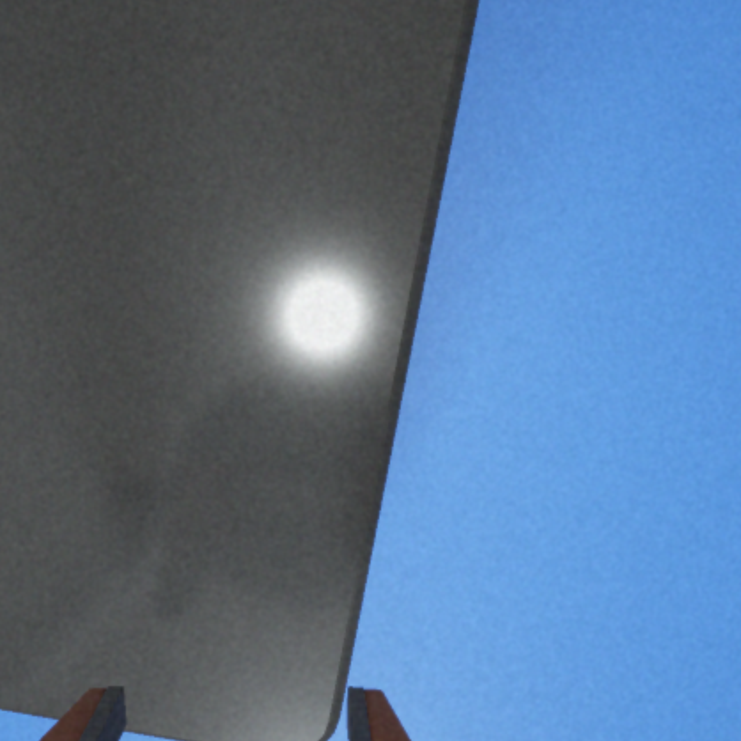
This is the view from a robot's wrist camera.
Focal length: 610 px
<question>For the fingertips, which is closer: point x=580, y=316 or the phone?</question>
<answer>The phone.</answer>
